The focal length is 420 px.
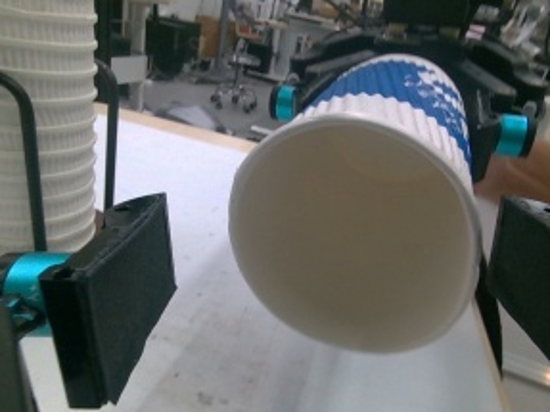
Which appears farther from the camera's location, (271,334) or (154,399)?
(271,334)

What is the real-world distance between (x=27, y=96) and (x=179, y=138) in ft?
1.16

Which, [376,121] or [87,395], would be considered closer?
[87,395]

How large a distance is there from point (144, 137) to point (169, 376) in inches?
15.37

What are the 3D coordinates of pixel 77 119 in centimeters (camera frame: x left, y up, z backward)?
(11.4, 5.0, -24.6)

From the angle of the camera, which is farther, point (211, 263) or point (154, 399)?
point (211, 263)

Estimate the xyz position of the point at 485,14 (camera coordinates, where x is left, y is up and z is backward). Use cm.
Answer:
(-10.8, 9.8, -20.9)

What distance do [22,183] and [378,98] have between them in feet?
0.69

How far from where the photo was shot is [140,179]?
43.0 cm

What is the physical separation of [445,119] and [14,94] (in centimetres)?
20.1

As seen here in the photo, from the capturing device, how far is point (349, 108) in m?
0.10

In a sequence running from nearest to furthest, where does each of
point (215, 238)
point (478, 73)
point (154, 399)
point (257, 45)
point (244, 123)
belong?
point (478, 73), point (154, 399), point (215, 238), point (244, 123), point (257, 45)

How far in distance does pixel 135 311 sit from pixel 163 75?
13.171ft

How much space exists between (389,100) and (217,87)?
153.86 inches

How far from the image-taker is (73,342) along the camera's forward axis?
6.9 cm

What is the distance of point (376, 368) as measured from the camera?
0.25m

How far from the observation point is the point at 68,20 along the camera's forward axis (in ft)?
0.72

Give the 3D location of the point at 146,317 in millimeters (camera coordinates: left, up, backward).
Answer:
(27, -24, -89)

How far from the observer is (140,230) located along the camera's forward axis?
89 millimetres

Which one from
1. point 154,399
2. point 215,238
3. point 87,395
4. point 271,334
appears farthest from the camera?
point 215,238

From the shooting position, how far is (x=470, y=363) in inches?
10.48

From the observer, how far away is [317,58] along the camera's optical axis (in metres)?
0.20

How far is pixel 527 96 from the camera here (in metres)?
0.17
